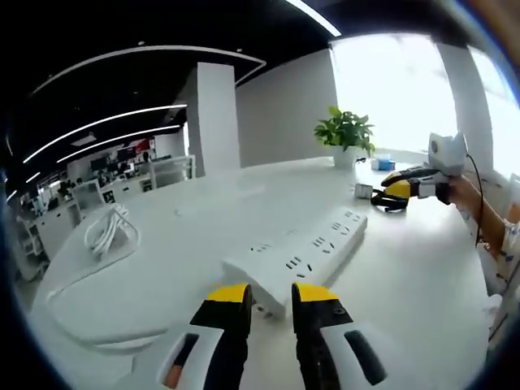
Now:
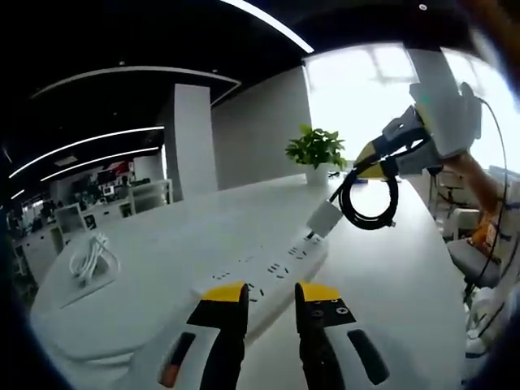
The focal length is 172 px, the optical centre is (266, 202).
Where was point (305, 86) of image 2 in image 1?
[331, 69]
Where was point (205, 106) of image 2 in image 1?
[229, 84]
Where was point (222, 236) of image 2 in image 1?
[250, 211]
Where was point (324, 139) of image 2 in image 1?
[353, 122]
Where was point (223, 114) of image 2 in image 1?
[247, 93]
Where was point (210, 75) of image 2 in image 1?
[234, 54]
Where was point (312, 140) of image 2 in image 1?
[341, 122]
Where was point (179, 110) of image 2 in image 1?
[203, 88]
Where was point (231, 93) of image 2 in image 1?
[256, 73]
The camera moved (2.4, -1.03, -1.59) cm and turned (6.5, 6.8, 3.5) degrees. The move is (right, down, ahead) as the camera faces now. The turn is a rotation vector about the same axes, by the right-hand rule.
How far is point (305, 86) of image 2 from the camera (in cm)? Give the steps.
Match in image 1: (331, 69)
Lens distortion: too large to triangulate
Depth ≈ 211.9 cm
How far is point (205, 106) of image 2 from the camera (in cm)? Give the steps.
Match in image 1: (229, 84)
Lens distortion: too large to triangulate
Depth ≈ 256.3 cm
